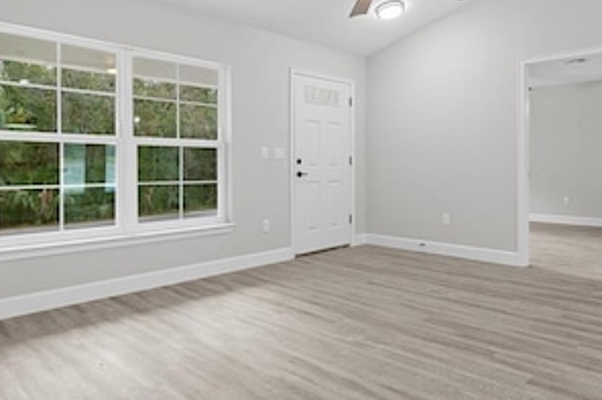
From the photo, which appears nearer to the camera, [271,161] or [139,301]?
[139,301]

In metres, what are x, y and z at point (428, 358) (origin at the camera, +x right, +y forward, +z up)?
(0.74, 2.73, -0.89)

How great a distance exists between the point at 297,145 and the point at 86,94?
234cm

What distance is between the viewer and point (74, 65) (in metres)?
4.05

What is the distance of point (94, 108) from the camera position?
13.7 feet

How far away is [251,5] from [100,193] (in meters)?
2.23

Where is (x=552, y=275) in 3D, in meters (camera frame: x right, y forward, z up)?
(2.54, 4.62, -0.74)

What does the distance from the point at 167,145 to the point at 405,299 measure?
2588 millimetres

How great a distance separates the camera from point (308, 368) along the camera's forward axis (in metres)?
2.67

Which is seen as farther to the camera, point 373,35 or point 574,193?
point 574,193

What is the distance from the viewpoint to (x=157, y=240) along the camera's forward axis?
4.48 metres

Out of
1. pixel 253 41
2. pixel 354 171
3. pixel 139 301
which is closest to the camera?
pixel 139 301

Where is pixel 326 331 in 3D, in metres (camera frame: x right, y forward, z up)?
(0.19, 3.23, -0.86)

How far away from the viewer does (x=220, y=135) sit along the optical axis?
16.6 ft

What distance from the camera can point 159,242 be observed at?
4.50m

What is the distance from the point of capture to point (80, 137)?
4.06 m

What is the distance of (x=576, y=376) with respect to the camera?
242 cm

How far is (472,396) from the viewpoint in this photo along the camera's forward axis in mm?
2268

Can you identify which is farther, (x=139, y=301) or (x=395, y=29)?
(x=395, y=29)

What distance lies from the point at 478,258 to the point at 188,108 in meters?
3.58

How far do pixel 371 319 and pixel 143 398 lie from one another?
1615 mm

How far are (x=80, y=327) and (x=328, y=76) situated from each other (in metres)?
3.93

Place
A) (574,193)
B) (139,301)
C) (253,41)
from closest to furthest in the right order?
(139,301)
(253,41)
(574,193)
